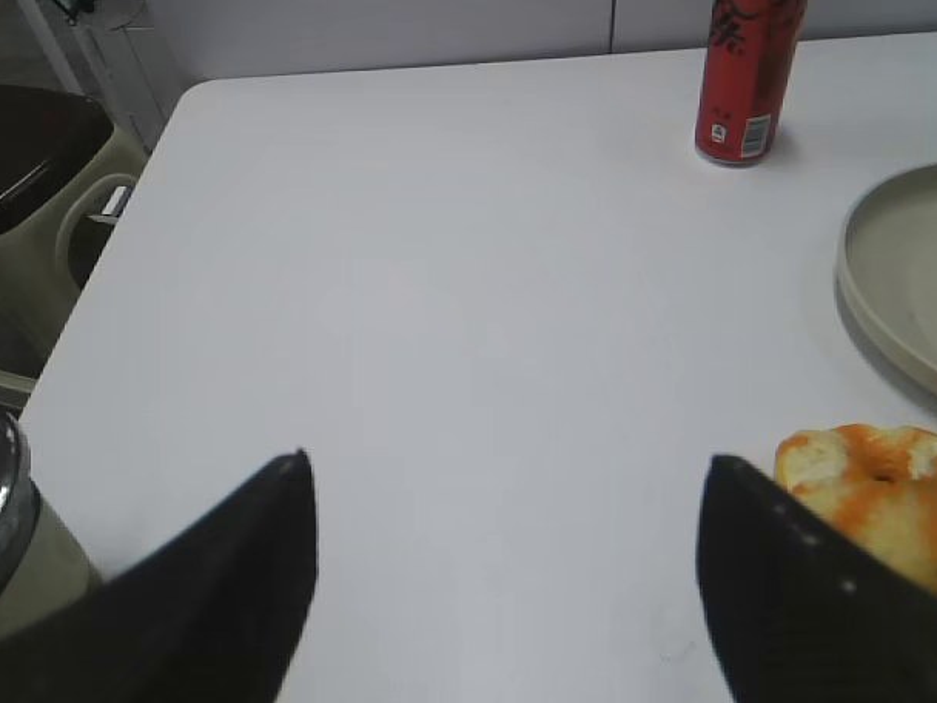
how far is the bun near x=886, y=495 off the gripper centerline, left or right?
A: right 14.8 cm
B: left 14.8 cm
A
What advance is still needed to bring the fingertips level with the bun near x=886, y=495?
A: 30.2 cm
B: 62.1 cm
C: 14.7 cm
C
